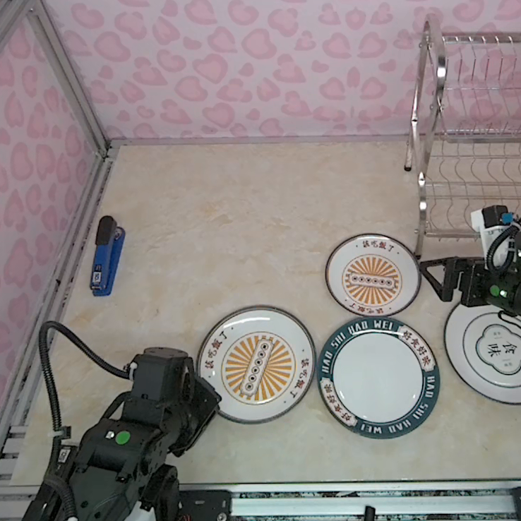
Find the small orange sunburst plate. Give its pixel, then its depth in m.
(375, 274), 0.998 m
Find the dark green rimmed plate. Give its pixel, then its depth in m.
(376, 379), 0.868 m
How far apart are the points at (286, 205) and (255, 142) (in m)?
0.201
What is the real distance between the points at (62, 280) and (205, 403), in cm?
47.2
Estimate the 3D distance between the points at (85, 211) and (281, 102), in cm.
49.3
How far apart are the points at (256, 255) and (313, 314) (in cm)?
17.2
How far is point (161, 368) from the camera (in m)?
0.646
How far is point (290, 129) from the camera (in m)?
1.254
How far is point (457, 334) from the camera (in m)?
0.920
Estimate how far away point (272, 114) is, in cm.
121.6
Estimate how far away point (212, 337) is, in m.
0.906
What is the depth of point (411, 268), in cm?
100.3
